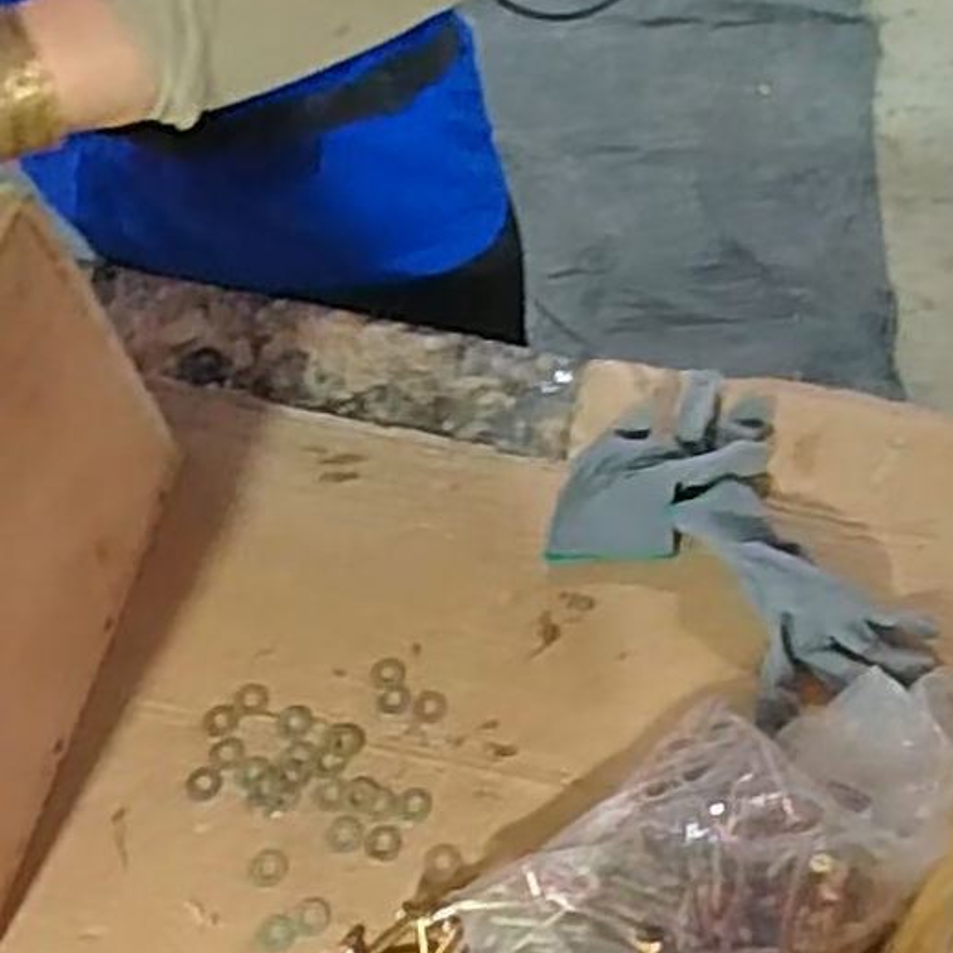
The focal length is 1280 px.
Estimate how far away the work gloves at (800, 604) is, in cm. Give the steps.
Edge pixels: (679, 376), (910, 686)
Physical span: about 22.1 cm
Span in pixels = sqrt((910 - 679)^2 + (686 - 376)^2) = 387 px
Distance = focal length * physical span / span in pixels = 1280 * 22.1 / 387 = 73.1 cm
